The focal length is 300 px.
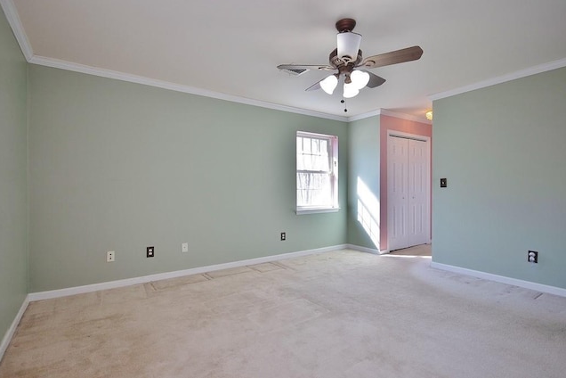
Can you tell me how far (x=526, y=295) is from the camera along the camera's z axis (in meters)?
3.03

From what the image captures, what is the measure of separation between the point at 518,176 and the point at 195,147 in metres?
3.80

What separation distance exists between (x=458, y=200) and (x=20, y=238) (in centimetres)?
475

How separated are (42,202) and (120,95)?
4.46 feet

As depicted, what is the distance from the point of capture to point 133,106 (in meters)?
3.39

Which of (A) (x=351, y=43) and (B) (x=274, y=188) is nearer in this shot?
(A) (x=351, y=43)

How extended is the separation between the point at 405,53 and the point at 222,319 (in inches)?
97.7

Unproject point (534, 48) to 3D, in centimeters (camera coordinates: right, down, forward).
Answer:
(230, -128, 274)

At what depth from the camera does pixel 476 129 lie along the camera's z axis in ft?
12.2

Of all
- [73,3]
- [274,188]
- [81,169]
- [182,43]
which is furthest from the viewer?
[274,188]

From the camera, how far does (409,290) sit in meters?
3.21

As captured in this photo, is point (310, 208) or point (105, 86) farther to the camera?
point (310, 208)

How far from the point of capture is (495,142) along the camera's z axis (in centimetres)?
354

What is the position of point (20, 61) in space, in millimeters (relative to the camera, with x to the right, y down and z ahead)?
(-2309, -1125, 2619)

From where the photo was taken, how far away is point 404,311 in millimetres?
2650

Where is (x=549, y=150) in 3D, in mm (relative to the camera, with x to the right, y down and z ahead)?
(2786, -405, 3124)

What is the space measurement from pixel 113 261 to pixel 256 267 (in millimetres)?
1733

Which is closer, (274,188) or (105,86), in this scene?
(105,86)

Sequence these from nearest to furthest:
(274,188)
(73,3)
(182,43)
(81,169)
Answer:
(73,3), (182,43), (81,169), (274,188)

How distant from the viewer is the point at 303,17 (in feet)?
7.29

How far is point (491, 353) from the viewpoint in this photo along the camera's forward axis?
198 centimetres

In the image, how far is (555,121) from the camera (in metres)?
3.08

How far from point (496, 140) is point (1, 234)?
4.75m
